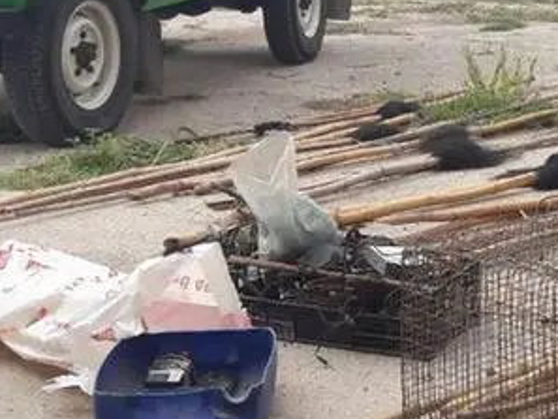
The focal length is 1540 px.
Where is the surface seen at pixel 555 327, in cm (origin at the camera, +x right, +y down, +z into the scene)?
(73, 32, 407)

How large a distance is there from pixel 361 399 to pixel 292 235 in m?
0.70

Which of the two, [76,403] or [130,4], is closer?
[76,403]

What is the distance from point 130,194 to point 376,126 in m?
1.62

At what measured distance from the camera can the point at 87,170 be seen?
24.6 feet

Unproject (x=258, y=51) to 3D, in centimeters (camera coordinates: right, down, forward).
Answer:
(-17, -127, 1244)

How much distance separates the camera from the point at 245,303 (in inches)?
200

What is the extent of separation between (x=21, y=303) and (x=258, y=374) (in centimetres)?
99

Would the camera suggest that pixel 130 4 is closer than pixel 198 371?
No

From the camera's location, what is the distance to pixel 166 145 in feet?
25.8

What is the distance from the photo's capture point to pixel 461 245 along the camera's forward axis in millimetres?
5327

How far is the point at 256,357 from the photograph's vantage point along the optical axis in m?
4.39

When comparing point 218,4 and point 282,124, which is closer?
point 282,124

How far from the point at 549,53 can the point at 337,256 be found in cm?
706

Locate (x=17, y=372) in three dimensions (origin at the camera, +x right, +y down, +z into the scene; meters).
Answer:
(-0.78, 0.49, 4.81)

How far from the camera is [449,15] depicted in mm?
14562

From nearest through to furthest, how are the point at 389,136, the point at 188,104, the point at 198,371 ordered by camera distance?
the point at 198,371 < the point at 389,136 < the point at 188,104

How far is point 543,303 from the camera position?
4271 mm

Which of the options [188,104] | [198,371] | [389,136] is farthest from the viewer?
[188,104]

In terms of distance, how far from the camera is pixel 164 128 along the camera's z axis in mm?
8907

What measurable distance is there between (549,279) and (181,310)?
1.13 metres

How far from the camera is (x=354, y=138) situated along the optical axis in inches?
307

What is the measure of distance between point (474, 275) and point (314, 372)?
1.93 ft
